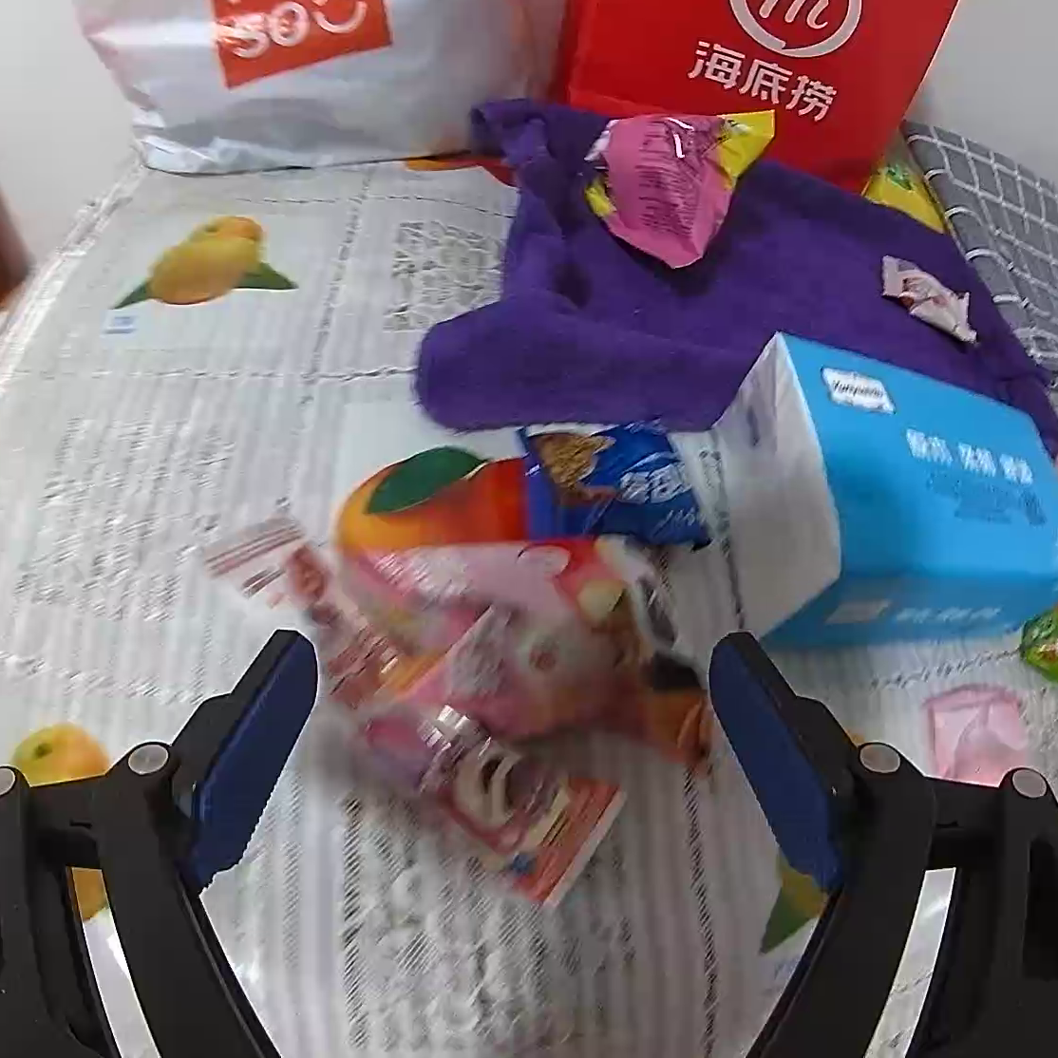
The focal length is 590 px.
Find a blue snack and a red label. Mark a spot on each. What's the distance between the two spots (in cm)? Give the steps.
Blue snack: at (610, 481), depth ~ 18.2 cm
Red label: at (304, 18), depth ~ 20.3 cm
Gap across the image ~ 26.1 cm
Depth gap = 20.3 - 18.2 = 2.1 cm
Straight-line distance = sqrt(gap across the image**2 + depth gap**2) = sqrt(26.1**2 + 2.1**2) = 26.2 cm
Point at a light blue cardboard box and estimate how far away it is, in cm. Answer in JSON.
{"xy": [895, 506], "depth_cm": 14.2}
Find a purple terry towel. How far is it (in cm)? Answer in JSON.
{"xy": [595, 330], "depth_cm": 18.7}
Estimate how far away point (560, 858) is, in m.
0.128
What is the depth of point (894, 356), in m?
0.273
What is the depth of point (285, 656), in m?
0.098
